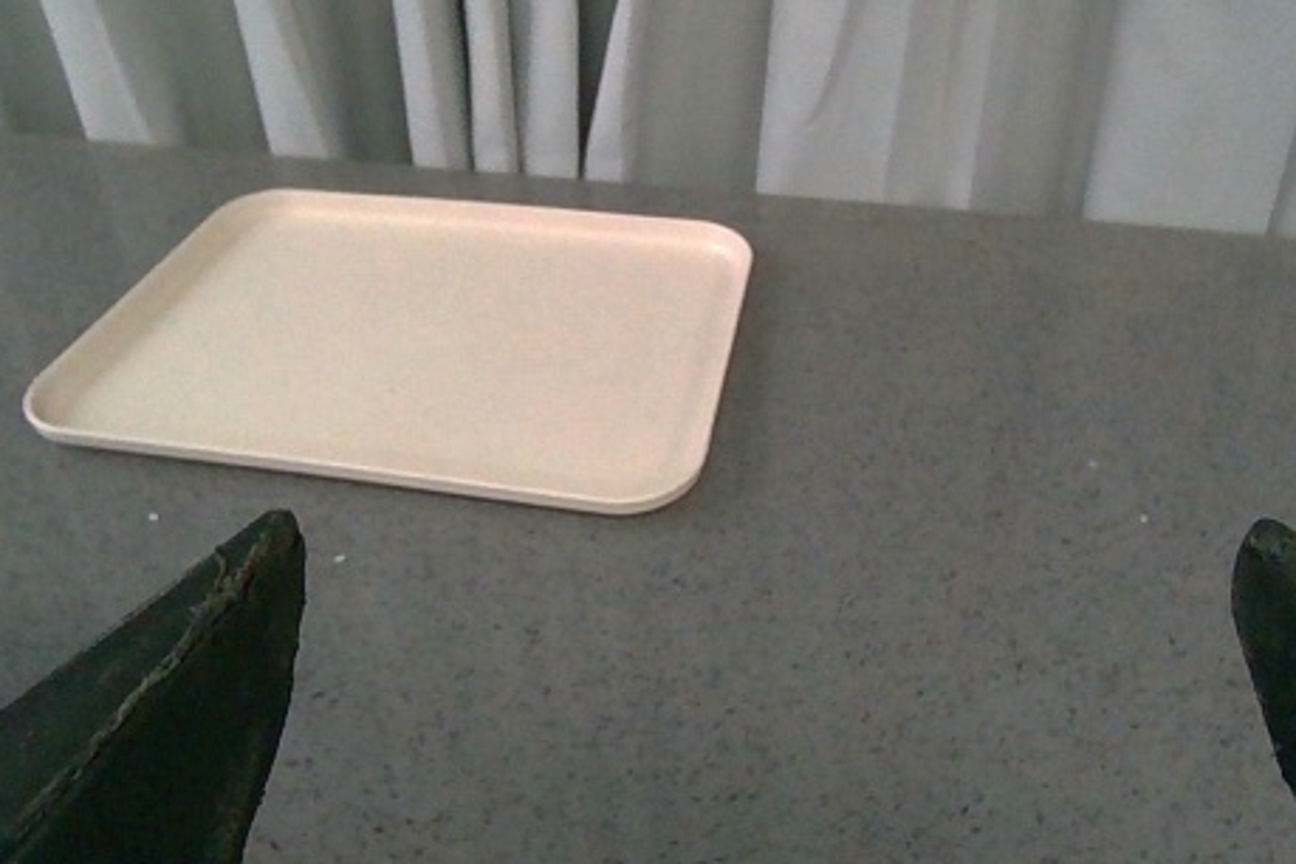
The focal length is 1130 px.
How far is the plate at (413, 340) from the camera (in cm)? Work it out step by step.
Real size ≈ 30.6 cm
Edge pixels: (122, 298), (724, 377)
Size in the image = √((724 − 122)² + (377 − 298)²) = 607 px
Depth = focal length × real size ÷ size in the image = 1130 × 30.6 ÷ 607 = 57.0 cm
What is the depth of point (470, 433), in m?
0.490
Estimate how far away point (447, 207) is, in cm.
64.8
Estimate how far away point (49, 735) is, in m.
0.070
